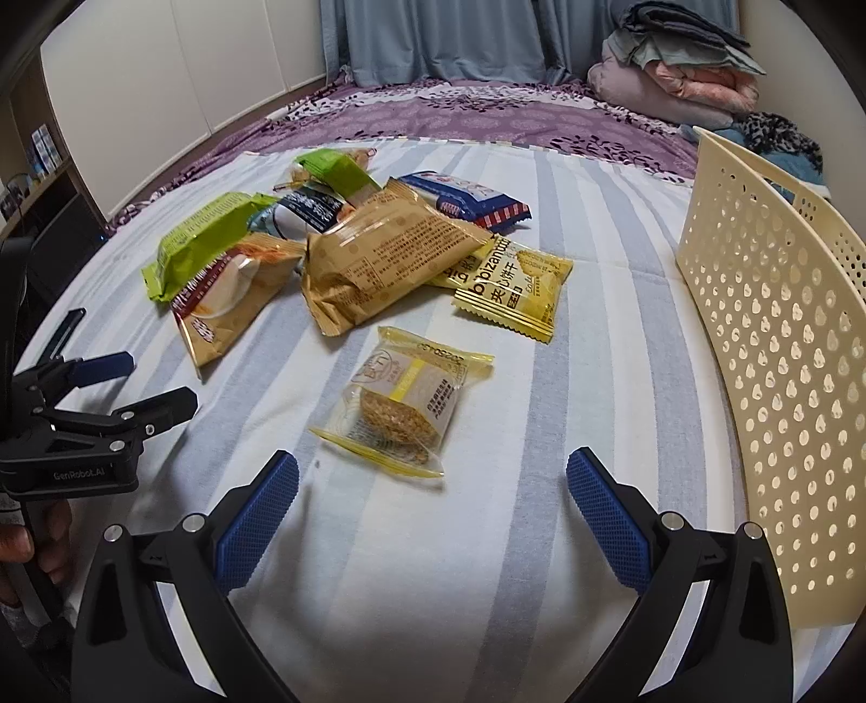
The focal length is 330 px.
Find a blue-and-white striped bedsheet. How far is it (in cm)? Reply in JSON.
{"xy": [487, 541], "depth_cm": 10.7}
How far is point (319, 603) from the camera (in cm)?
9.4
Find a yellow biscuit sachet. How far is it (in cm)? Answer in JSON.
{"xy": [514, 292], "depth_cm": 16.6}
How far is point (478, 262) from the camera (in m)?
0.18
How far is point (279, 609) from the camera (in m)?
0.09
